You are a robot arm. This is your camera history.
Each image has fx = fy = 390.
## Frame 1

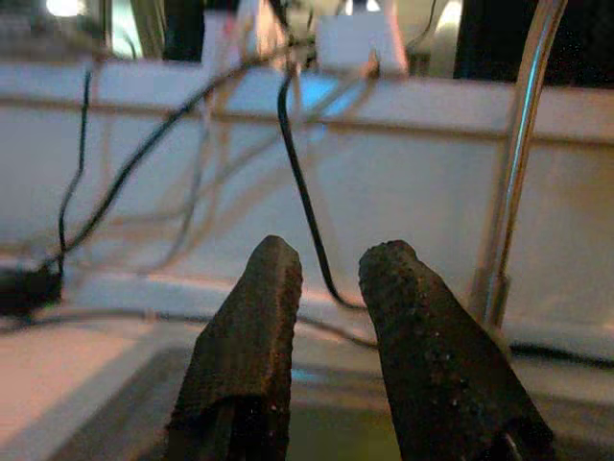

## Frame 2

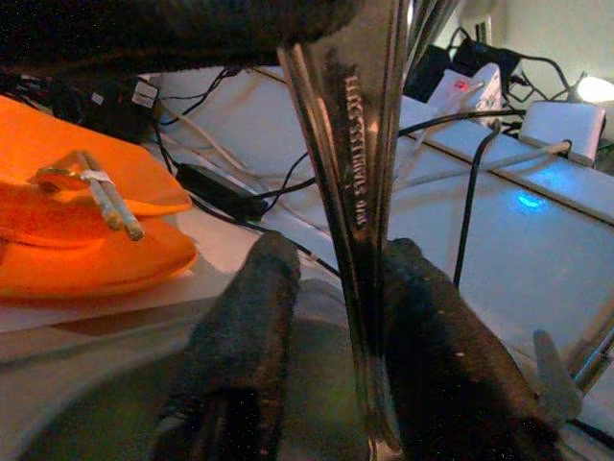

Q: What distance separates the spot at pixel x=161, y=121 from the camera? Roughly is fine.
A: Around 26 inches
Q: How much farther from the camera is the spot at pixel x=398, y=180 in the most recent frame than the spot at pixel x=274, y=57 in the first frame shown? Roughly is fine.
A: 5 inches
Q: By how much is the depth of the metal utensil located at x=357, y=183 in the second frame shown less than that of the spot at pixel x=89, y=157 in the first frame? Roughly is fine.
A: 11 inches
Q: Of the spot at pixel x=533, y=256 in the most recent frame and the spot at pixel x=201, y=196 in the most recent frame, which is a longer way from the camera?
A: The spot at pixel x=201, y=196 in the most recent frame
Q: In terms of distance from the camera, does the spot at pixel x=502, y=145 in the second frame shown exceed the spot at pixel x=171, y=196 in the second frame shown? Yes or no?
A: Yes
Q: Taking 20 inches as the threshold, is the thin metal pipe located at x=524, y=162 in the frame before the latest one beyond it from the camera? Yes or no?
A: No
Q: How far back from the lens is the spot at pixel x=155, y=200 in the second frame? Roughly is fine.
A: Around 12 inches
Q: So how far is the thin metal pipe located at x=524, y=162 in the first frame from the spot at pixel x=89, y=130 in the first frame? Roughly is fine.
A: Around 15 inches
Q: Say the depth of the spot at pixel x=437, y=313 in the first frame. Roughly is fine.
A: Around 3 inches
